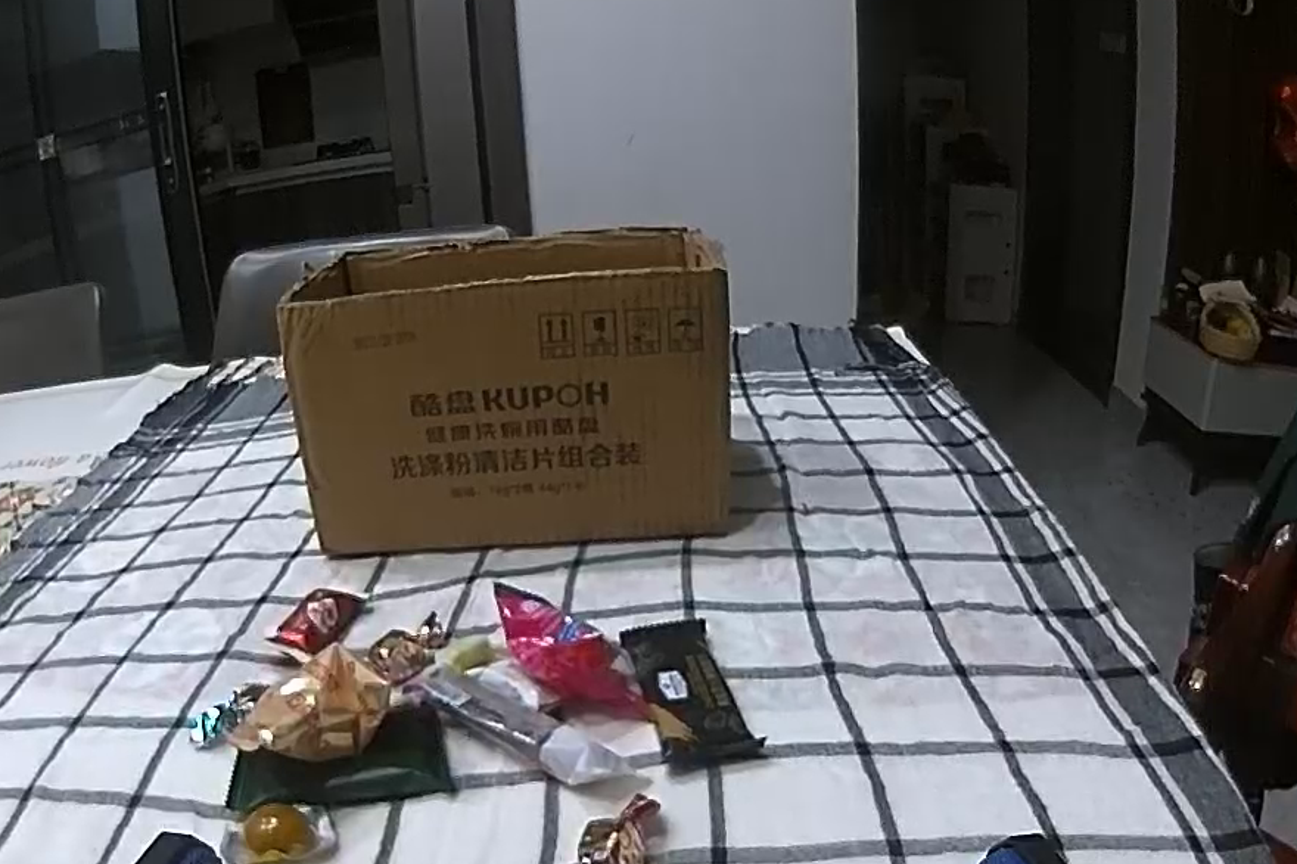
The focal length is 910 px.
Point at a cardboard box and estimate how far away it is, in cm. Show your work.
Location: (494, 388)
Edge pixels: (292, 402), (729, 378)
Span in the image = √((729 − 292)² + (402 − 378)²) = 438 px
True span ≈ 23.3 cm
Distance = focal length × true span / span in the image = 910 × 23.3 / 438 = 48.4 cm
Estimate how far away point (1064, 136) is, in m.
2.752
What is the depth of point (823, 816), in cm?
32.3
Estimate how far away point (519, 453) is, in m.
0.481
